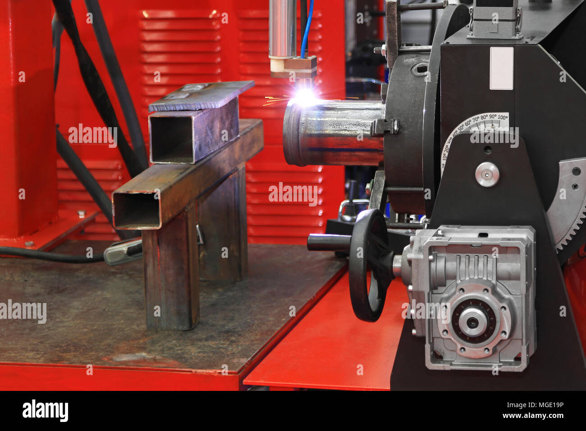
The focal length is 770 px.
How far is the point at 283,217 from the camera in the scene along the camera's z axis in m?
2.21

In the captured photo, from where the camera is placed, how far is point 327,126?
1.29 metres

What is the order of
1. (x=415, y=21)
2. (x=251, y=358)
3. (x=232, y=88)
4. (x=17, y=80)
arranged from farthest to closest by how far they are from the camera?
(x=415, y=21)
(x=17, y=80)
(x=232, y=88)
(x=251, y=358)

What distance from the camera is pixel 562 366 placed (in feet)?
3.38

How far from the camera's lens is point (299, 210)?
2.20 metres

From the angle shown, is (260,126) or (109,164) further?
(109,164)

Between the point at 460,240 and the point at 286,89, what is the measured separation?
1270 mm

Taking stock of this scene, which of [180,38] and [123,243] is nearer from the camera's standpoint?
[123,243]

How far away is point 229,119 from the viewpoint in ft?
5.02

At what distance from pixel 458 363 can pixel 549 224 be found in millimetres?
224

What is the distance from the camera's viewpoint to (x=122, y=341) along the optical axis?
1.33 m

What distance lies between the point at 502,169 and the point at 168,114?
589 mm

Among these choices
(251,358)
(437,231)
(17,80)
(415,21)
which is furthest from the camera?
(415,21)

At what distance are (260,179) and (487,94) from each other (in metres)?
1.22

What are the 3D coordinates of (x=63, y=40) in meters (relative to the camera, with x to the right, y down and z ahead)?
(-0.65, -0.49, 2.19)

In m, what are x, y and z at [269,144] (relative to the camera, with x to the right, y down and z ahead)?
(-0.07, -0.20, 2.18)

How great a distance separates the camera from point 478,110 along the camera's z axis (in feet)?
3.41

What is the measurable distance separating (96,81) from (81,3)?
26 cm

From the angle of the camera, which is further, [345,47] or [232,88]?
[345,47]

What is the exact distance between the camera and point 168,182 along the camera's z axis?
50.8 inches

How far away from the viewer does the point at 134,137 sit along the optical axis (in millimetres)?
2084

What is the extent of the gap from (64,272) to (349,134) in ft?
2.60

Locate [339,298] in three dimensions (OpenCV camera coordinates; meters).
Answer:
(0.10, 0.17, 1.59)
